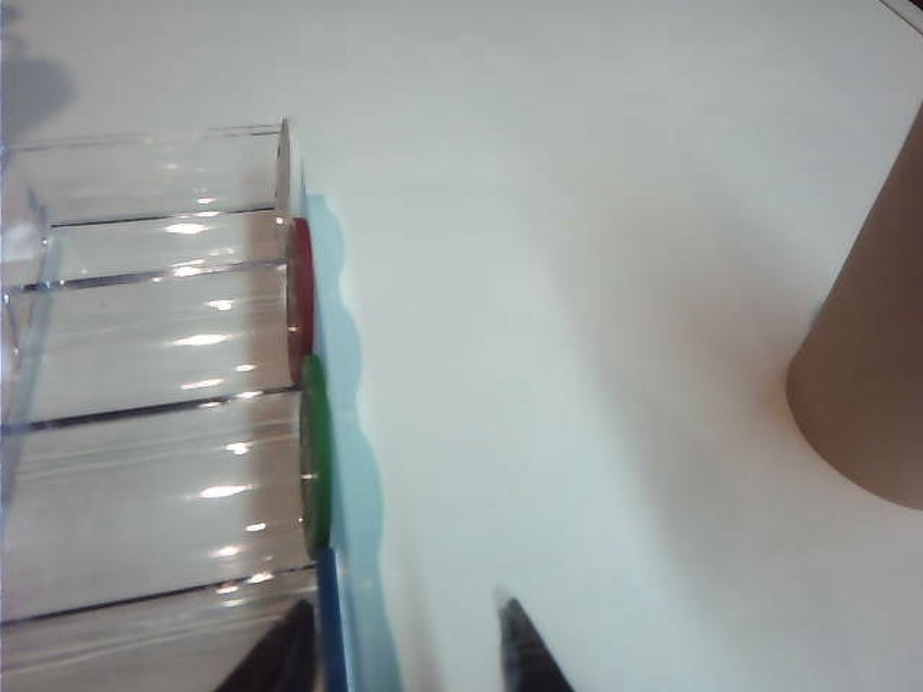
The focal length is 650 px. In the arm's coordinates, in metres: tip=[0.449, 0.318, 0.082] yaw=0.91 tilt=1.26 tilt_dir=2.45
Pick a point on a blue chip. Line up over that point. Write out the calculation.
Blue chip: at (329, 620)
Going straight down, the gripper lands at: (398, 666)
Offset right in the image ~ -0.012 m
Offset up in the image ~ -0.003 m
Image right, in the arm's axes = (cos(yaw), sin(yaw)) = (cos(0.91), sin(0.91)) = (0.614, 0.790)
Image up, in the arm's axes = (-sin(yaw), cos(yaw)) = (-0.790, 0.614)
Move = offset right * image right + offset up * image up = -0.012 * (0.614, 0.790) + (-0.003) * (-0.790, 0.614) = (-0.005, -0.011) m
Target = tip + move = (0.449, 0.318) + (-0.005, -0.011) = (0.444, 0.307) m
Distance to move = sqrt((-0.005)**2 + (-0.011)**2) = 0.012 m
Lined up already (within 0.02 m)? 0.012 < 0.02, so yes
